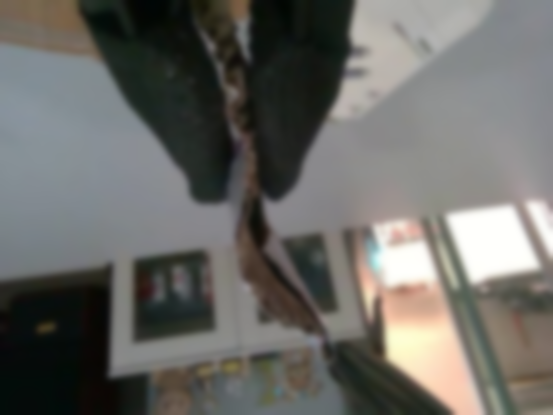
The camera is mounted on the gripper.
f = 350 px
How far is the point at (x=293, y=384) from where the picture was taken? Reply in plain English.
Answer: The point at (x=293, y=384) is at a depth of 1.084 metres.
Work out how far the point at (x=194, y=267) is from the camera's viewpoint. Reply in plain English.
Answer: The point at (x=194, y=267) sits 1.026 metres from the camera.
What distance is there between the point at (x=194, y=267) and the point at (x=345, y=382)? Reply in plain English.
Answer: The estimated distance from the point at (x=345, y=382) to the point at (x=194, y=267) is 0.619 metres.
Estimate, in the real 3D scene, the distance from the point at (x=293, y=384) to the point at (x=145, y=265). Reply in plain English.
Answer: In the real scene, the point at (x=293, y=384) and the point at (x=145, y=265) are separated by 0.584 metres, point to point.
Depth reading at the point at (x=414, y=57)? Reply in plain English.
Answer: The camera is separated from the point at (x=414, y=57) by 0.217 metres.
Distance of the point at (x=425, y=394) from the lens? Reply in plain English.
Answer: The image puts the point at (x=425, y=394) at a depth of 1.106 metres.
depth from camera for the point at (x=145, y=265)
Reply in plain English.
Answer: The range from the camera to the point at (x=145, y=265) is 1.017 metres.
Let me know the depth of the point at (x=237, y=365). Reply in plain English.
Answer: The point at (x=237, y=365) lies at roughly 1.114 metres from the camera.
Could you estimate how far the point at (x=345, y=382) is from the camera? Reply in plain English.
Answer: The distance between the lens and the point at (x=345, y=382) is 1.127 metres.
